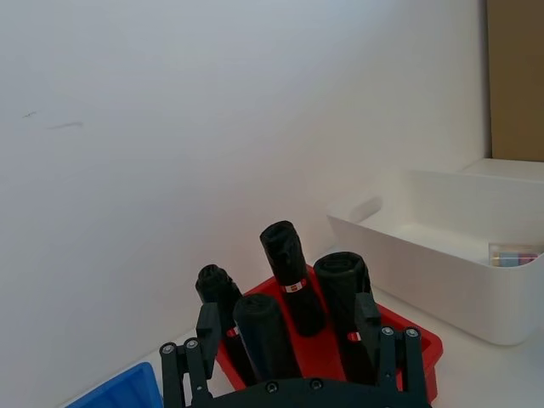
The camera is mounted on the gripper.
(1) How far are point (28, 70) and point (406, 264) from each other, in centimetres?
Solution: 50cm.
(2) How far are point (201, 263) and point (201, 32) from each other, in centimetres?
Solution: 34cm.
(3) How far are point (294, 184) and point (491, 352) from each other, in centimetres?
Solution: 36cm.
(4) Report the depth value at point (294, 184). (Unit: centimetres)
Solution: 59cm.
(5) So which is further, point (491, 352) or point (201, 32)?
Solution: Point (201, 32).
(6) Tell me if point (28, 70) is beyond 20cm from the camera.
Solution: Yes.
(7) Estimate the distance from the camera to point (406, 264). (Unit: centimetres)
Solution: 41cm.
